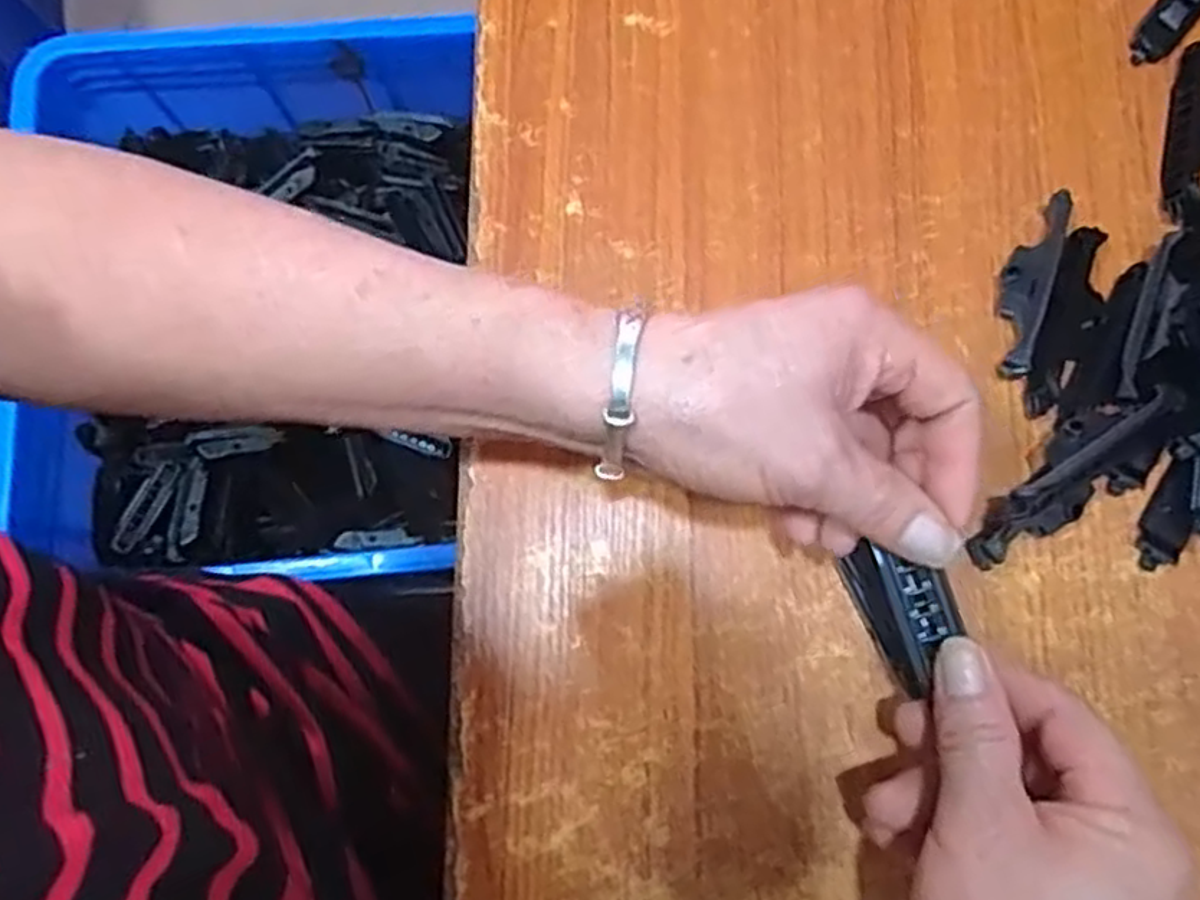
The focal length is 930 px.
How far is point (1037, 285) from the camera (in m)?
0.382
